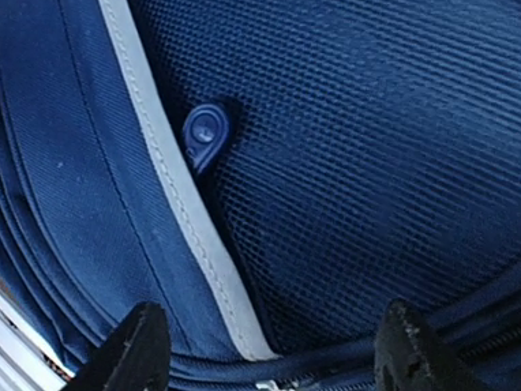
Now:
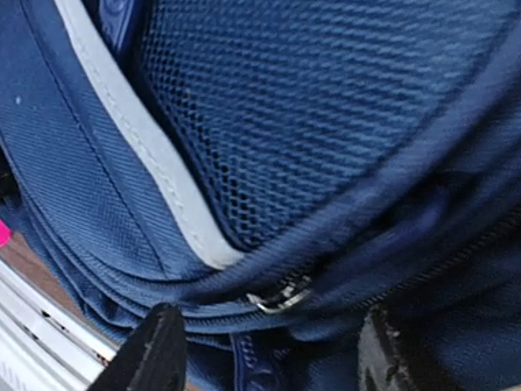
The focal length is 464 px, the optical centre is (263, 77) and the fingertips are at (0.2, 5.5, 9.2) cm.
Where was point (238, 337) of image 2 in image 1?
out of view
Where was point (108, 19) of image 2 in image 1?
[192, 144]
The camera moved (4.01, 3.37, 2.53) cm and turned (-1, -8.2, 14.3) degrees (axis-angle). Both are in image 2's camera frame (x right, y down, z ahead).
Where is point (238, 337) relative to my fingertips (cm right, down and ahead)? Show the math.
Match in image 1: out of view, so can't triangulate
Estimated depth ≈ 10.0 cm
Right of the camera ≈ -0.6 cm
Down from the camera ≈ 6.3 cm
Offset = (right, down, depth) - fingertips = (-0.6, 6.3, 10.0) - (0.2, 5.5, 9.2) = (-0.8, 0.8, 0.8) cm
Would closing now pinch that exact spot? maybe
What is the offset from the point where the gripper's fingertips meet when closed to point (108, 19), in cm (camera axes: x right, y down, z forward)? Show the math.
Match in image 1: (192, 144)
Lens distortion: small
Without the rotation = (192, 144) rotated by (1, 8.2, -14.3) degrees = (276, 142)
Shift in x = 276 - 108 = 168 px
Pixels from centre = 276 - 263 = 13 px
Depth = (focal length · move right - pixels from centre · move ahead) / shift = (464 · 4.01 - 13 · 2.53) / 168 = (1860.64 - 32.89) / 168 = 1827.75 / 168 = 10.9 cm
Right of the camera ≈ -3.8 cm
Down from the camera ≈ -1.4 cm
Offset = (right, down, depth) - fingertips = (-3.8, -1.4, 10.9) - (0.2, 5.5, 9.2) = (-4.0, -6.9, 1.7) cm
Would closing now pinch that exact spot? no
